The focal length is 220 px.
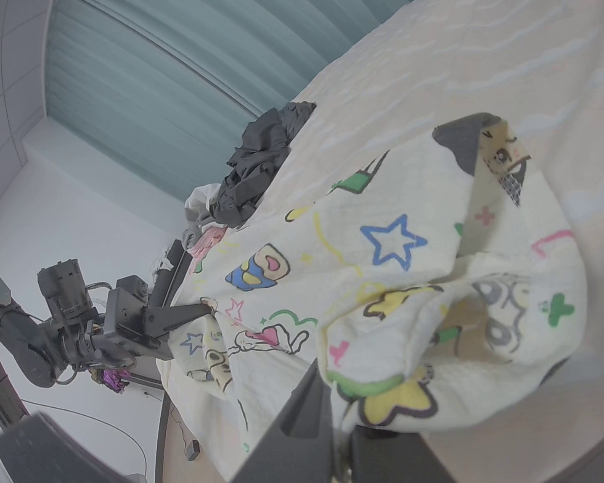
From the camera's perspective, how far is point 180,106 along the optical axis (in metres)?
1.501

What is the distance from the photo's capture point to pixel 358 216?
91mm

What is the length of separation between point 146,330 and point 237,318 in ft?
0.392

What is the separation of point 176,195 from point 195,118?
1.163 metres

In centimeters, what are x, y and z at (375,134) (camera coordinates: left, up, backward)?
(-8.6, 13.1, -23.6)

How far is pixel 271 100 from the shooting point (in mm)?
1411

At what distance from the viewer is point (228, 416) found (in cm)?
21.5

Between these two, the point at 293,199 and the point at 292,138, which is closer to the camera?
the point at 293,199

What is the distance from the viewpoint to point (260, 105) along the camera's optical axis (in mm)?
1455

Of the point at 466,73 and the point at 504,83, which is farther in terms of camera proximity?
the point at 466,73

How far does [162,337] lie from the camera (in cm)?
20.4

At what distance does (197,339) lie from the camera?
0.654 ft

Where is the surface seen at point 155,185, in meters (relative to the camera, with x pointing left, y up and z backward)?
(1.769, 0.659, -2.346)

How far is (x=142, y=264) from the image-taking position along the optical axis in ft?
7.227

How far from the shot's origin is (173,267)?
2278 millimetres

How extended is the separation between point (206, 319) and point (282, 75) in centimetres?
157.5

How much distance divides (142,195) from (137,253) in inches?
26.20

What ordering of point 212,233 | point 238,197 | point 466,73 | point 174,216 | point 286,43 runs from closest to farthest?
point 466,73, point 238,197, point 212,233, point 286,43, point 174,216

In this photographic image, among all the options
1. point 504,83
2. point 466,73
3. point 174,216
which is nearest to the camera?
point 504,83

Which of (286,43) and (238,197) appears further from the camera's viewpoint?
(286,43)

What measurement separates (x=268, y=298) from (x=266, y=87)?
1.640m

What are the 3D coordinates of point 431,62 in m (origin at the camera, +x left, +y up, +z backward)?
(-0.167, 0.248, -0.210)

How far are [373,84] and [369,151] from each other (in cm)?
19.9
